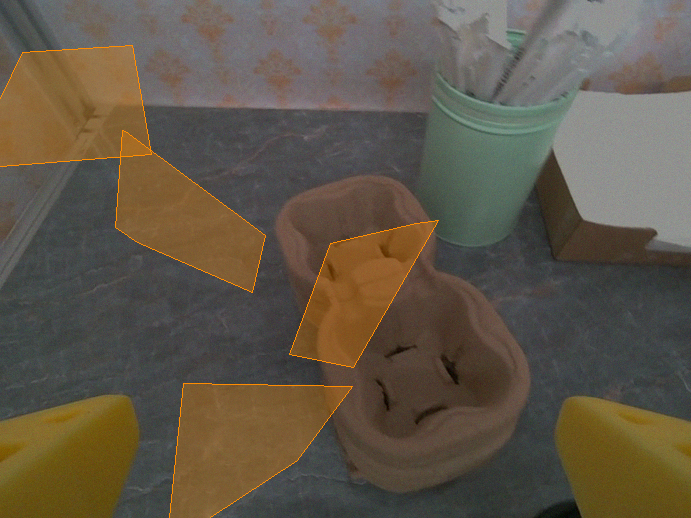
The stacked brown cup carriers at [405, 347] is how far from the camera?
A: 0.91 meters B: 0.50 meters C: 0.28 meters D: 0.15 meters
C
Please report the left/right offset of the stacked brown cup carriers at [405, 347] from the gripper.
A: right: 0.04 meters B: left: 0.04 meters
A
